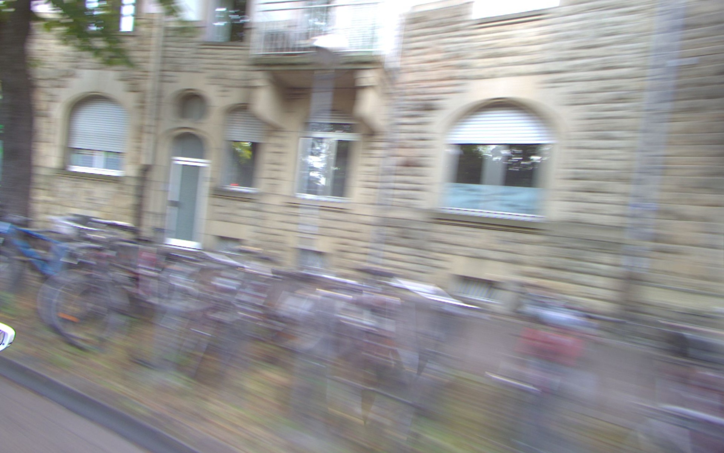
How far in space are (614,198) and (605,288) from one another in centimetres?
136

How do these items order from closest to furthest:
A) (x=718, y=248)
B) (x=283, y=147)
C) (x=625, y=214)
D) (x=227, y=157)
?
(x=718, y=248), (x=625, y=214), (x=283, y=147), (x=227, y=157)

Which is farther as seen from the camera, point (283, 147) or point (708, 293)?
point (283, 147)

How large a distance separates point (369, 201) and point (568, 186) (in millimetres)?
3739

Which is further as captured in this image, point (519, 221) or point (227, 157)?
point (227, 157)

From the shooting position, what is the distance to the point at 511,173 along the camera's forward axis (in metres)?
12.1

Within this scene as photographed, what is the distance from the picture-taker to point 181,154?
9757mm

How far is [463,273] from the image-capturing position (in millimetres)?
6824

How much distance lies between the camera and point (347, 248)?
8048 mm

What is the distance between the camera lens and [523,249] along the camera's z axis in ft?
20.8

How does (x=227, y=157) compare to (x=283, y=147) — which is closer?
(x=283, y=147)

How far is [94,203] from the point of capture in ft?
32.2

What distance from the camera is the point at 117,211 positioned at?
9715 millimetres

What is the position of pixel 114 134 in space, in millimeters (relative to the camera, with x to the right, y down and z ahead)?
(-6726, -2641, 10025)

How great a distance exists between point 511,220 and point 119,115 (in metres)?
10.2

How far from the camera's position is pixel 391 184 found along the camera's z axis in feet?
24.9

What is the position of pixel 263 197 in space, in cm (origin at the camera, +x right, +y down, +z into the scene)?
(-238, -88, 877)

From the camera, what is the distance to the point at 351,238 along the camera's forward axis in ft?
26.3

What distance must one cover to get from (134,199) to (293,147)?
450 cm

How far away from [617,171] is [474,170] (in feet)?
13.0

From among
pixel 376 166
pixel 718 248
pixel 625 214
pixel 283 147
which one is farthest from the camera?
pixel 283 147

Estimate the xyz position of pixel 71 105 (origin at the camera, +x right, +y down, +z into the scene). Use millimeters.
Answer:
(-7975, -3440, 10139)

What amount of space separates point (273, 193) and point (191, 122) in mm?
2864
